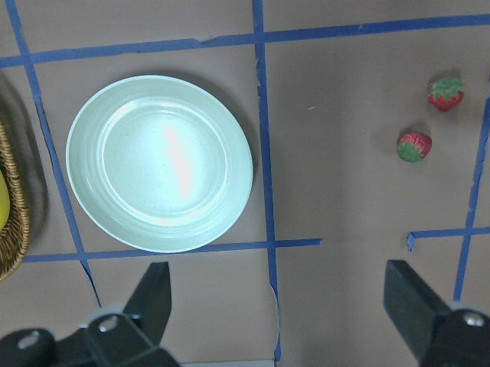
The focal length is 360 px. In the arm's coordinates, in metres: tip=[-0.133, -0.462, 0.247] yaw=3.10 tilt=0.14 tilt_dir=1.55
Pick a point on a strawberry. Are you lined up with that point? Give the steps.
Strawberry: pixel (446, 93)
Where the gripper would land: (265, 140)
Gap right in the picture ≈ 0.175 m
Gap up in the picture ≈ 0.048 m
Picture right, in the arm's axes = (cos(yaw), sin(yaw)) = (cos(3.10), sin(3.10)) = (-0.999, 0.042)
Picture up, in the arm's axes = (-sin(yaw), cos(yaw)) = (-0.042, -0.999)
Move = gap right · picture right + gap up · picture up = 0.175 · (-0.999, 0.042) + 0.048 · (-0.042, -0.999) = (-0.177, -0.041) m
New position = tip + move = (-0.133, -0.462) + (-0.177, -0.041) = (-0.310, -0.503) m
Distance to move = √((-0.177)² + (-0.041)²) = 0.182 m
Lined up (within 0.02 m)? 0.182 ≥ 0.02, so no
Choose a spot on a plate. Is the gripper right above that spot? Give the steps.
Plate: pixel (158, 158)
Where the gripper would land: (265, 140)
Gap right in the picture ≈ -0.116 m
Gap up in the picture ≈ -0.017 m
Picture right, in the arm's axes = (cos(yaw), sin(yaw)) = (cos(3.10), sin(3.10)) = (-0.999, 0.042)
Picture up, in the arm's axes = (-sin(yaw), cos(yaw)) = (-0.042, -0.999)
Move = gap right · picture right + gap up · picture up = -0.116 · (-0.999, 0.042) + (-0.017) · (-0.042, -0.999) = (0.117, 0.012) m
New position = tip + move = (-0.133, -0.462) + (0.117, 0.012) = (-0.016, -0.450) m
Distance to move = √(0.117² + 0.012²) = 0.118 m
Lined up (within 0.02 m)? 0.118 ≥ 0.02, so no
